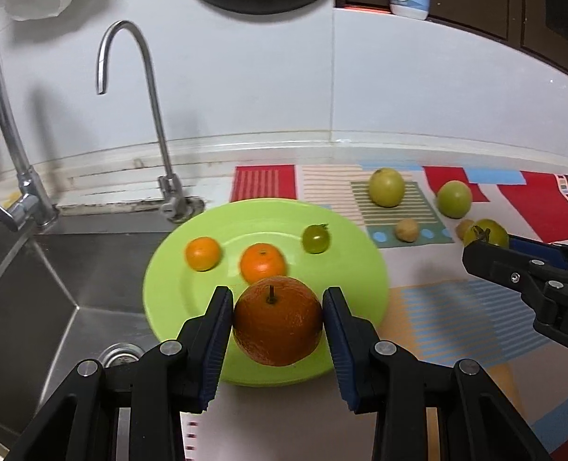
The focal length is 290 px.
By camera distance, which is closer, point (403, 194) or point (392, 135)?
point (403, 194)

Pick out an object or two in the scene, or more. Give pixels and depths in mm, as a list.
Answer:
- orange (276, 327): 105 mm
- green plate (186, 276): 255 mm

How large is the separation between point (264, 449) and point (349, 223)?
0.753ft

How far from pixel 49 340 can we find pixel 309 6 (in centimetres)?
68.1

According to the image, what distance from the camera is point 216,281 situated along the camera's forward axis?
257 mm

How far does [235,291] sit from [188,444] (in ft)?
0.459

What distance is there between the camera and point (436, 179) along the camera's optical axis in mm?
396

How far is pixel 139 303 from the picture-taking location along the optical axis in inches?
17.53

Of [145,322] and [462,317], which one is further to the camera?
[145,322]

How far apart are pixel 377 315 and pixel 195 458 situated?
17.0cm

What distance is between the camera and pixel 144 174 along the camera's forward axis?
0.420 meters

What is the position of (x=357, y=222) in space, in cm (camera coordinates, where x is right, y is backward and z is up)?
(8.7, -33.3, 0.9)

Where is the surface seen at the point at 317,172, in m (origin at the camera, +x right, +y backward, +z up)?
(0.048, -0.404, 0.083)

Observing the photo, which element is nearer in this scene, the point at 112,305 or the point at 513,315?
the point at 513,315

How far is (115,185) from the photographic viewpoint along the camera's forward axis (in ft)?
1.393

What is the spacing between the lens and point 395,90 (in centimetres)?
36.4

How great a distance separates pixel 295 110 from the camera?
38.6 centimetres

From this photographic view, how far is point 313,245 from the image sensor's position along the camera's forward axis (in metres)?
0.278
